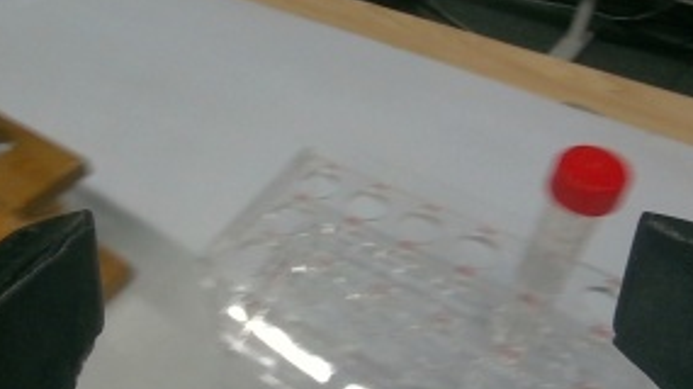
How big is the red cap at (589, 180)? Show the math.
Real span ≈ 2.1 cm
Edges: (577, 213), (601, 149)
Span in the image = √((601 − 577)² + (213 − 149)²) = 68 px
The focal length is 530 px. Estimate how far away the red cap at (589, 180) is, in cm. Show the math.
Distance = focal length × real span ÷ span in the image = 530 × 2.1 ÷ 68 = 16.4 cm
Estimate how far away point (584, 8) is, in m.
1.519
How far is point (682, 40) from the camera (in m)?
1.624
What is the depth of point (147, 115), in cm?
38.8
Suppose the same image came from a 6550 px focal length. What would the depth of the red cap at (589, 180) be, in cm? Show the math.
Distance = focal length × real span ÷ span in the image = 6550 × 2.1 ÷ 68 = 202.3 cm
